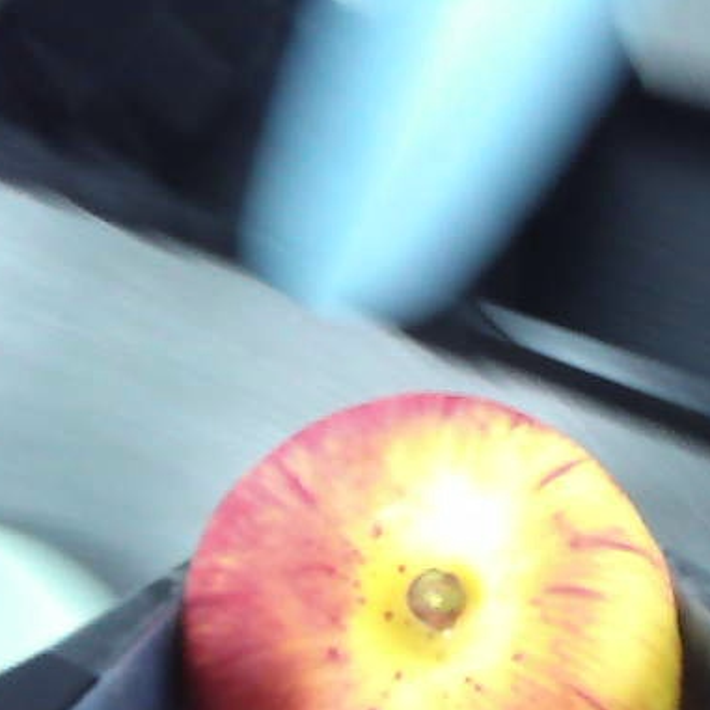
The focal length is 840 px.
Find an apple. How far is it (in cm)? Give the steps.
Position in the image: (431, 610)
Edge pixels: (183, 629), (677, 625)
Apparent size = √((677 − 183)² + (629 − 625)²) = 494 px
Actual size ≈ 6.2 cm
Depth = focal length × actual size / apparent size = 840 × 6.2 / 494 = 10.5 cm
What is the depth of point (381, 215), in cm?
16.4
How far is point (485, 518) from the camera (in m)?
0.105
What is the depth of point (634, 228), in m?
0.264
